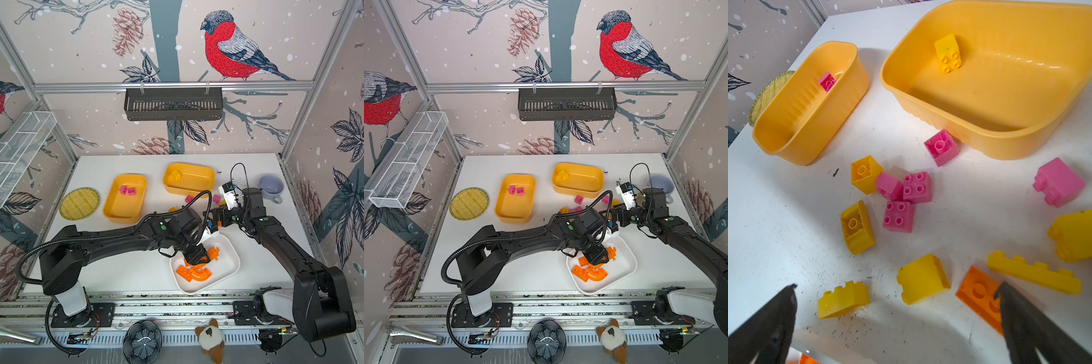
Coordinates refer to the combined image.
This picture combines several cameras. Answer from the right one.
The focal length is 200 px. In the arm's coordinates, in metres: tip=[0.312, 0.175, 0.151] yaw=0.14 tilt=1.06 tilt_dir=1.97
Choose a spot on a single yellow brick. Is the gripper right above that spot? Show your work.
Single yellow brick: pixel (947, 53)
Spot straight below the gripper: (954, 301)
Gap right in the picture: about 0.044 m (measured parallel to the ground, though from here the point appears left of the landing spot)
Gap up in the picture: about 0.304 m
Picture right, in the arm's axes = (cos(yaw), sin(yaw)) = (cos(0.14), sin(0.14)) = (0.990, 0.140)
Picture up, in the arm's axes = (-sin(yaw), cos(yaw)) = (-0.140, 0.990)
Move = gap right * picture right + gap up * picture up = 0.044 * (0.990, 0.140) + 0.304 * (-0.140, 0.990) = (0.001, 0.307) m
Goal = tip + move = (0.312, 0.175) + (0.001, 0.307) = (0.313, 0.482) m
Length of the move = sqrt(0.001^2 + 0.307^2) = 0.307 m
Lined up (within 0.02 m)? 0.307 >= 0.02, so no
